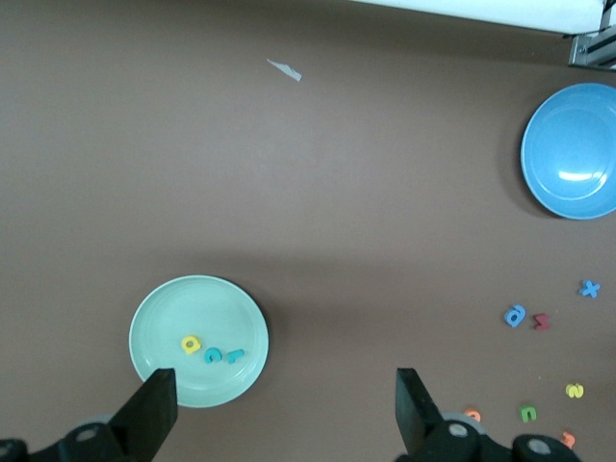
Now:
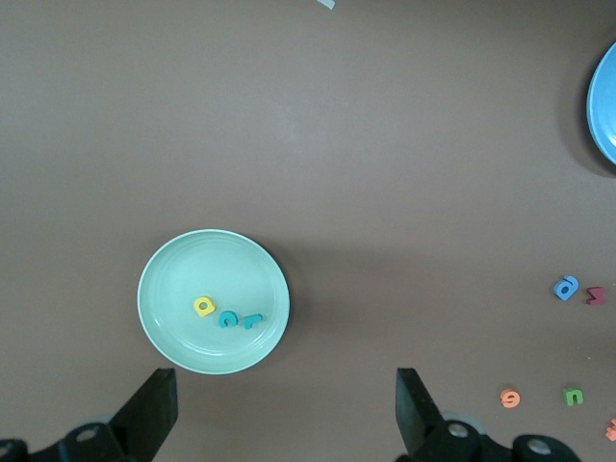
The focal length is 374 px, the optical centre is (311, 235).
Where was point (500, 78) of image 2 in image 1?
[447, 135]
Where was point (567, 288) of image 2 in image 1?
[516, 316]
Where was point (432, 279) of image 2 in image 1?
[397, 312]
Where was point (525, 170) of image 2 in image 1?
[472, 214]
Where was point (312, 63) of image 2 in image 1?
[283, 126]
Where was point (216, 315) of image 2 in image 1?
[201, 352]
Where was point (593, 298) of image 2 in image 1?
[539, 324]
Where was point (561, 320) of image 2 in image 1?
[513, 344]
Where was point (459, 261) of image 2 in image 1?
[420, 295]
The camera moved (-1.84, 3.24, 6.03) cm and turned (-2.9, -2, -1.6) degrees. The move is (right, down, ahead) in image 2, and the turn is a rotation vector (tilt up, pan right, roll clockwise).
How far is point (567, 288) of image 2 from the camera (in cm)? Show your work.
Same point in image 1: (516, 316)
Lens distortion: small
Corrected for the turn = (516, 316) rotated by (2.9, 2, 1.6) degrees = (529, 304)
Parallax in x = 529 - 567 = -38 px
Pixels from centre = 529 - 311 = 218 px
Depth = (focal length * move right - pixels from centre * move ahead) / parallax = (374 * (-1.84) - 218 * 6.03) / (-38) = (-688.16 - 1314.54) / (-38) = -2002.7 / (-38) = 52.7 cm
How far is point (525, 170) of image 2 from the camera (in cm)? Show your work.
Same point in image 1: (472, 214)
Lens distortion: small
Corrected for the turn = (472, 214) rotated by (2.9, 2, 1.6) degrees = (489, 199)
Parallax in x = 489 - 525 = -36 px
Pixels from centre = 489 - 311 = 178 px
Depth = (focal length * move right - pixels from centre * move ahead) / parallax = (374 * (-1.84) - 178 * 6.03) / (-36) = (-688.16 - 1073.34) / (-36) = -1761.5 / (-36) = 48.9 cm
